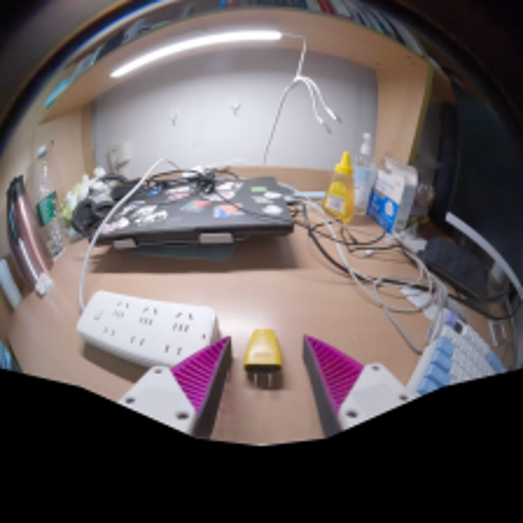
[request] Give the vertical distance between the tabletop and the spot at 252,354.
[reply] 28 millimetres.
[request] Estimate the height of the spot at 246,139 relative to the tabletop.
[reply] 137 millimetres.
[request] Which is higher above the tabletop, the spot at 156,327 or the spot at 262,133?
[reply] The spot at 262,133.
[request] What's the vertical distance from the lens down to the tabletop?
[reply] 188 millimetres.
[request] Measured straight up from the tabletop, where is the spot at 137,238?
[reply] 50 millimetres.
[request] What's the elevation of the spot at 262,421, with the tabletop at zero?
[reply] 0 millimetres.
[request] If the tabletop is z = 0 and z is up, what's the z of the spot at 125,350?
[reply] 28 millimetres.
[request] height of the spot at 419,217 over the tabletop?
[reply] 33 millimetres.
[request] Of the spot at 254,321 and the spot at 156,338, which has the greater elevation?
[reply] The spot at 156,338.
